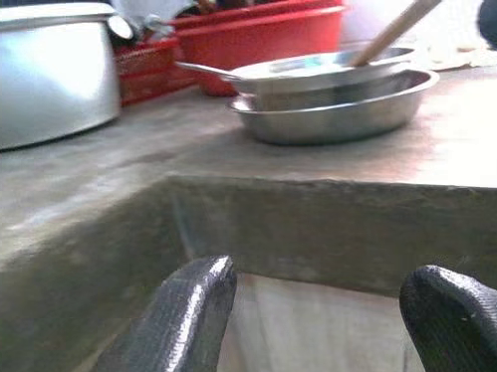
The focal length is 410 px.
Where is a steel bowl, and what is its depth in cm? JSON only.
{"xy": [339, 123], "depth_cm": 27.9}
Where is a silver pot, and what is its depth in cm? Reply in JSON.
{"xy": [42, 60], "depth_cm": 40.4}
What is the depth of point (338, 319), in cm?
31.5
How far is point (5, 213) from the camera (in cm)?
25.9
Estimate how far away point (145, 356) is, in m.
0.061
